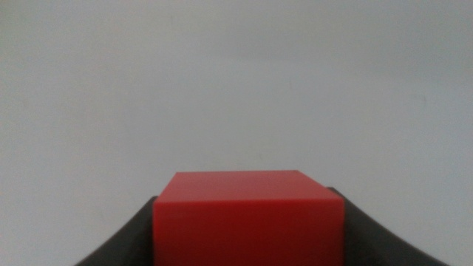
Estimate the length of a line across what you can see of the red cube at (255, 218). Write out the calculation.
True size ≈ 5.4 cm
Endpoints: (153, 218), (343, 218)
Size in pixels = 343 - 153 = 190 px
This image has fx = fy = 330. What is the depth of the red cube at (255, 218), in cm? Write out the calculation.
Depth = focal length * true size / size in pixels = 330 * 5.4 / 190 = 9.4 cm
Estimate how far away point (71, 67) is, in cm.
24.9
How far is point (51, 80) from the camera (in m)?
0.248
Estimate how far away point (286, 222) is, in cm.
10.3
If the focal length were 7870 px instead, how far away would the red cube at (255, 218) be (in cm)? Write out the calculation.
Depth = focal length * true size / size in pixels = 7870 * 5.4 / 190 = 223.7 cm
